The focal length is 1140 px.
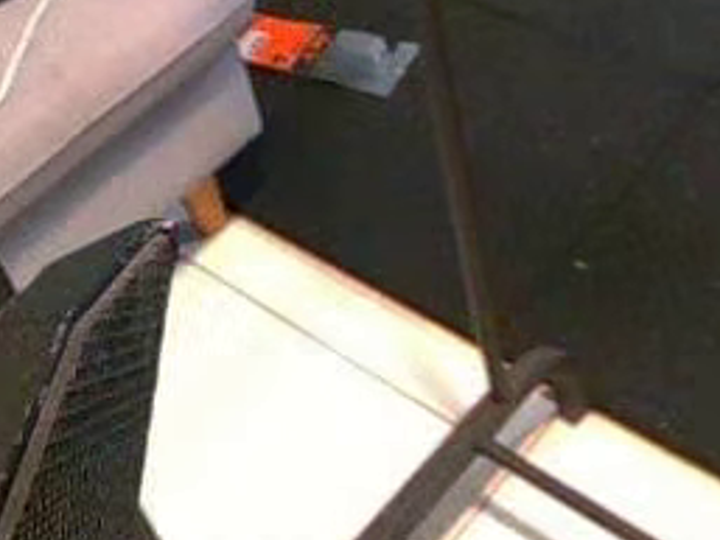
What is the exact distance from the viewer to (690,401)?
1010 millimetres

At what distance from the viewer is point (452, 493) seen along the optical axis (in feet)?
3.148

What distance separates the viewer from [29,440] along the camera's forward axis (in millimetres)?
80

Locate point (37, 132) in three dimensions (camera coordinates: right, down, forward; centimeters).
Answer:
(-26.0, -11.2, 92.1)

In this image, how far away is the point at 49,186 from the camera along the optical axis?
3.197ft

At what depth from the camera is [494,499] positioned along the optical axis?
982 mm

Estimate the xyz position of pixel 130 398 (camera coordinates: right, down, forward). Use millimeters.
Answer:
(-19, 10, 97)

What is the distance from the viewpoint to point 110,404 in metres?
0.092

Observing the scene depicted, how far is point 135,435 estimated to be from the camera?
98 mm

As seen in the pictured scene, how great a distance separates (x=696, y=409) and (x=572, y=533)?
0.161 metres

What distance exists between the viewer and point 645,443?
992 mm

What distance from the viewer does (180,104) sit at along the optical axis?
1.048 m

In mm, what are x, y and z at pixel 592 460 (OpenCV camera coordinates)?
(202, 162, 992)
